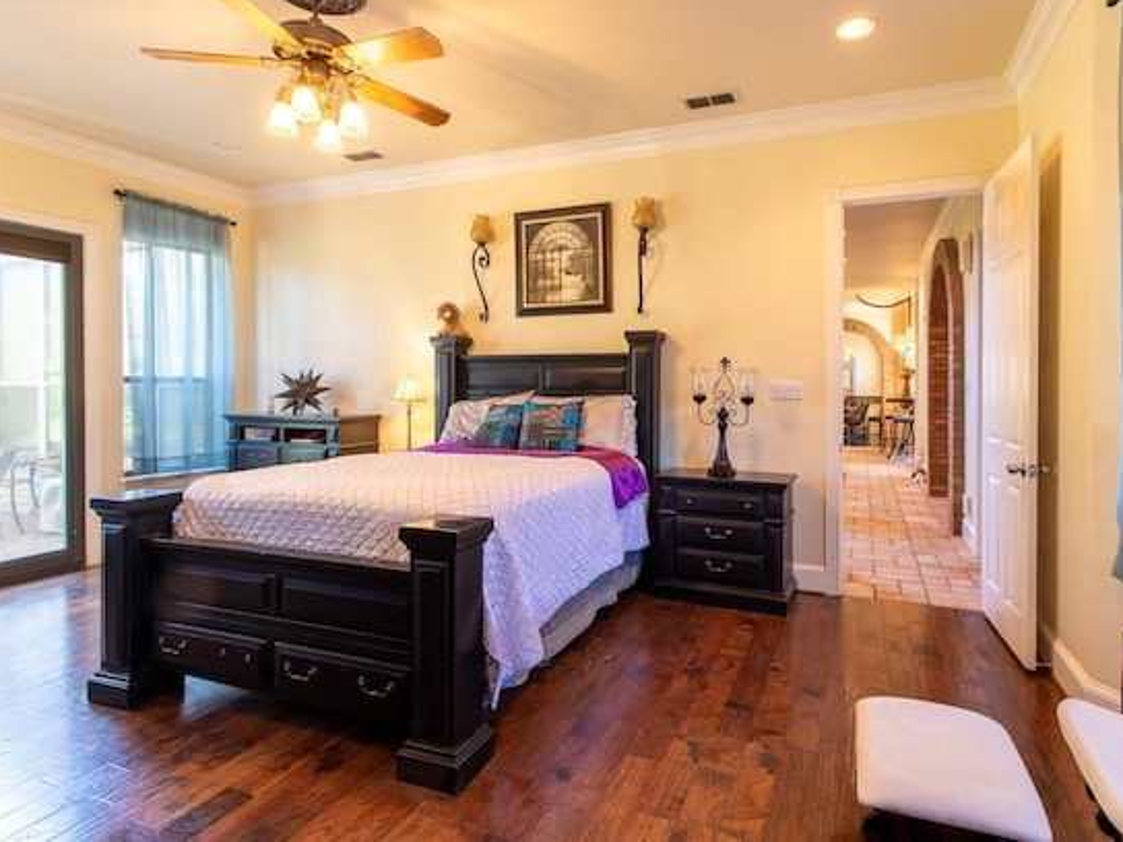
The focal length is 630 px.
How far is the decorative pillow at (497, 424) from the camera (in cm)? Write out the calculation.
Endpoints: (470, 441), (519, 441)
Real size: about 30.5 cm
Size in the image = 519 - 470 = 49 px
Distance from the camera = focal length * real size / size in the image = 630 * 30.5 / 49 = 392.1 cm
